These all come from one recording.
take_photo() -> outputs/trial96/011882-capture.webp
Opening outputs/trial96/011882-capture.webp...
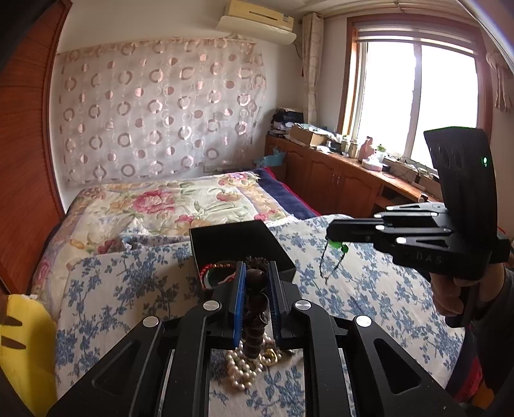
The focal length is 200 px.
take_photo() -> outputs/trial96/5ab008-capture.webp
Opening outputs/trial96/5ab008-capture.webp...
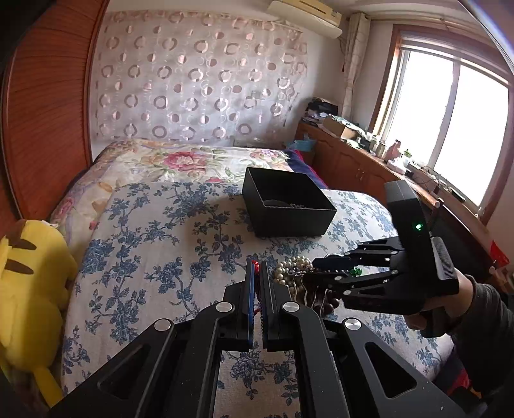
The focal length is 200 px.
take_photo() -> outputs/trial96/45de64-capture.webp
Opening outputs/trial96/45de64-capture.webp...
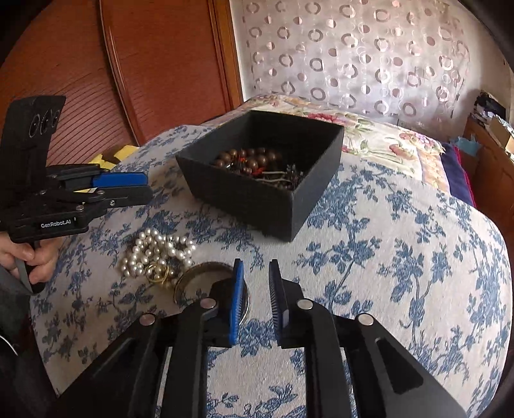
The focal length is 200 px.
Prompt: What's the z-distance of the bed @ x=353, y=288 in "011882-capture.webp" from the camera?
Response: About 1.0 ft

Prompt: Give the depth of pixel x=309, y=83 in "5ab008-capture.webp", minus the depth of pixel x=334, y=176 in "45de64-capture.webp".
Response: 5.5 ft

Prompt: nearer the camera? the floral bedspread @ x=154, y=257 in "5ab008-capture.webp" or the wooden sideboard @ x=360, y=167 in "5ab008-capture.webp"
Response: The floral bedspread

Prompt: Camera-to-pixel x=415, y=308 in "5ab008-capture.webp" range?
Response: About 0.4 ft

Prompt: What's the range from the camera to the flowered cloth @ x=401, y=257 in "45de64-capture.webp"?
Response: About 0.4 ft

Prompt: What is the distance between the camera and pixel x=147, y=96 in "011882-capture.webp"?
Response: About 4.6 ft

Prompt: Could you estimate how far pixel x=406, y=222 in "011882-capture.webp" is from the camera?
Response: About 0.5 ft

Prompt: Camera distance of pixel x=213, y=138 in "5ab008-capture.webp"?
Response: About 6.6 ft

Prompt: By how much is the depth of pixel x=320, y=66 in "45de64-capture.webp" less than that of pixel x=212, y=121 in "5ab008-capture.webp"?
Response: 1.6 ft

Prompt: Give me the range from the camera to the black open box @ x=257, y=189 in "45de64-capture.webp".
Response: About 0.4 ft

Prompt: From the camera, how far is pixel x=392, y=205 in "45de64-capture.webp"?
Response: About 0.6 ft

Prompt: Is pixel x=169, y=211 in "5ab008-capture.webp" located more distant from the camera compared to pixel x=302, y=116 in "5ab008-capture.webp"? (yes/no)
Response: No

